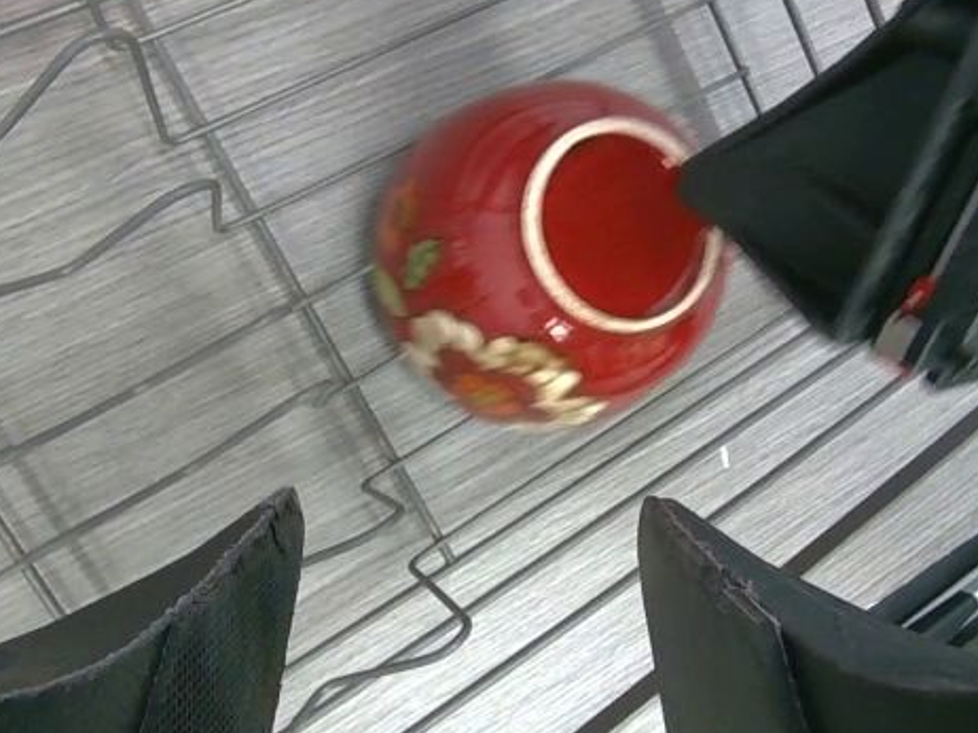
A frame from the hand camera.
Jaw opening for the red bowl? Answer: 90 mm
